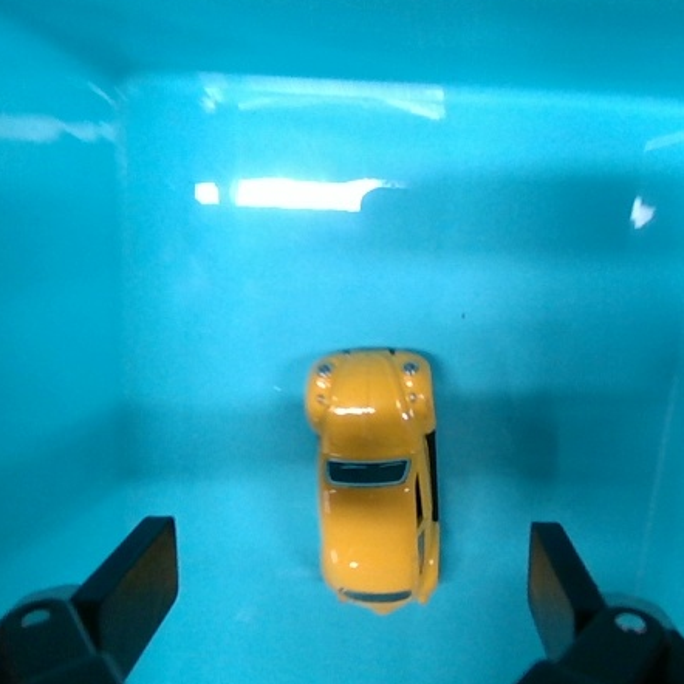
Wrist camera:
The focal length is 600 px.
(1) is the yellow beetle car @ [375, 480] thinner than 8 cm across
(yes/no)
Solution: Yes
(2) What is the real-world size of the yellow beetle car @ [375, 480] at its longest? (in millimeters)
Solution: Probably 97 mm.
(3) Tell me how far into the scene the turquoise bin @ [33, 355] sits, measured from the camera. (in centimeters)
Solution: Its depth is about 18.9 cm.
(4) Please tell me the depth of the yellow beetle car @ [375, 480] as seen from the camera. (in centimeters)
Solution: Roughly 20.6 cm from the viewpoint.
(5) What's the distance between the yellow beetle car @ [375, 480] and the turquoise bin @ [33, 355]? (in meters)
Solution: Approximately 0.118 m.
